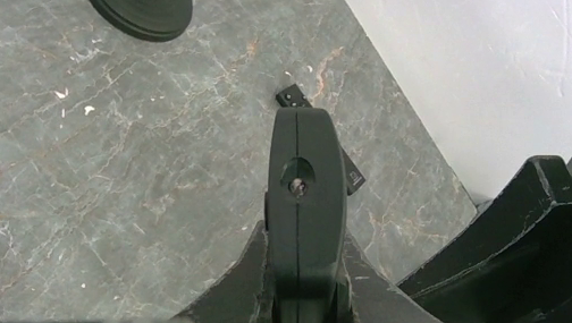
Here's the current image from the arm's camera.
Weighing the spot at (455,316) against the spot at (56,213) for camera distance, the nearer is the spot at (455,316).
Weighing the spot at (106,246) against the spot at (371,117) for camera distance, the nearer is the spot at (106,246).
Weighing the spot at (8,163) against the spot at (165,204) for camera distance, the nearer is the spot at (8,163).
